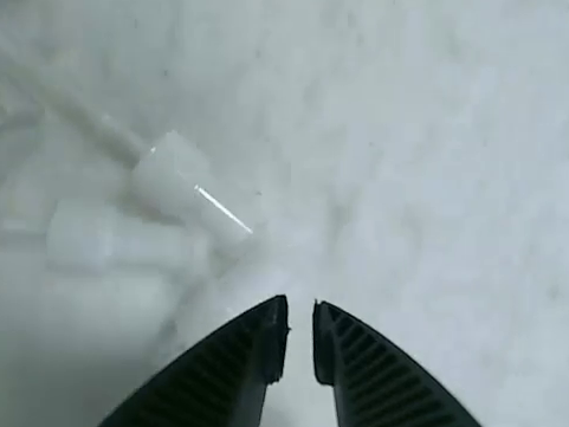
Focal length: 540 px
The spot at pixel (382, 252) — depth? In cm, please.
18.8 centimeters.
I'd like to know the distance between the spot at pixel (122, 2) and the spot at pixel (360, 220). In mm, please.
104 millimeters.
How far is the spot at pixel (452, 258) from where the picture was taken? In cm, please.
18.6 centimeters.
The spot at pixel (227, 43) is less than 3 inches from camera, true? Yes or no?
No.
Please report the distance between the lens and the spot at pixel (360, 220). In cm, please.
18.6 centimeters.
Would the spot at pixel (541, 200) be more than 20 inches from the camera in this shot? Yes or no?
No.
